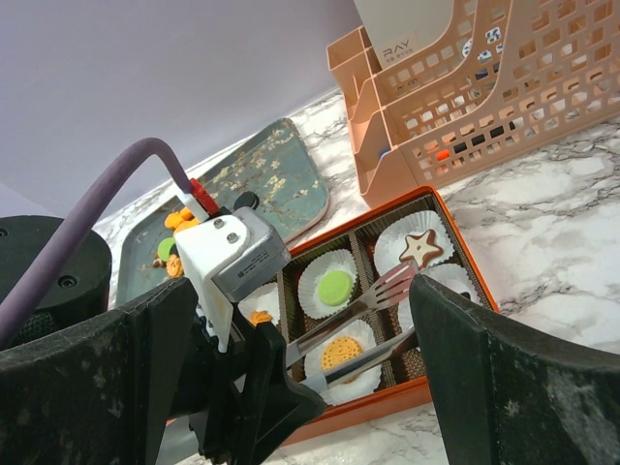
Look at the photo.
In this photo, of the surface at (296, 216) and the surface at (528, 215), the one closer to the camera is the surface at (528, 215).
The surface at (363, 175) is at a depth of 0.532 m.
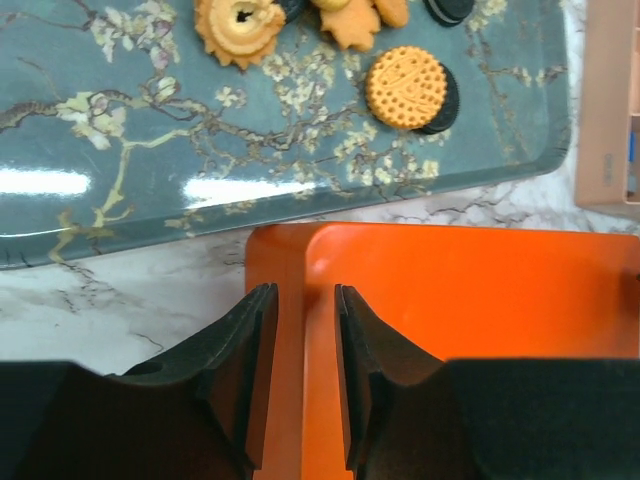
In this photo, of the surface at (451, 149) and the surface at (269, 228), the one closer to the camera is the surface at (269, 228).
The surface at (288, 251) is at a depth of 0.164 m.
